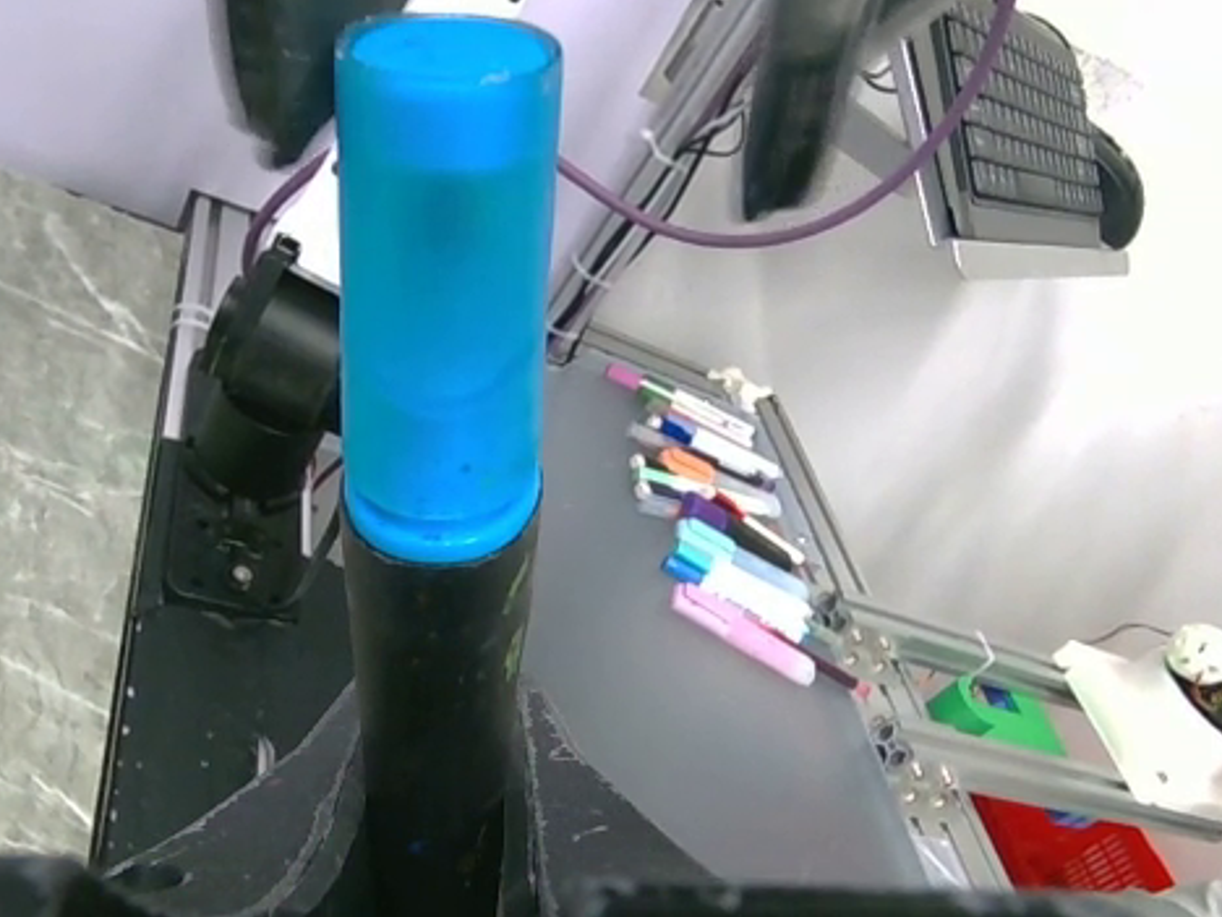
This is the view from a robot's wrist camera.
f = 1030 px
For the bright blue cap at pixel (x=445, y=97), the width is 1.5 centimetres.
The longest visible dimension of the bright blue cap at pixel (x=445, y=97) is 3.9 centimetres.
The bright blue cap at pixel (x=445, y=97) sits 6.3 centimetres from the camera.
